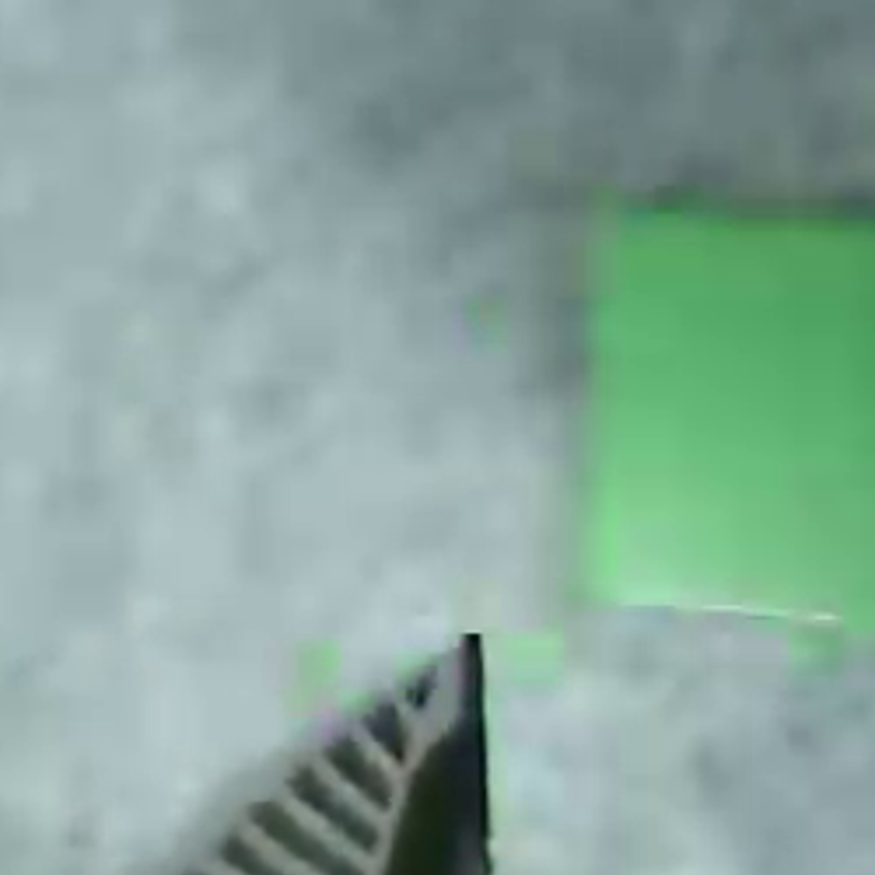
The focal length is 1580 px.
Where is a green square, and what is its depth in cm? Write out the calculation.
Location: (799, 414)
Edge pixels: (782, 618), (814, 210)
Apparent size = √((814 - 782)² + (618 - 210)²) = 409 px
Real size ≈ 3.7 cm
Depth = focal length · real size / apparent size = 1580 · 3.7 / 409 = 14.3 cm
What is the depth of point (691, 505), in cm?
14.2
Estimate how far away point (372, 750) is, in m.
0.112
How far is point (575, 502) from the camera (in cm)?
15.2
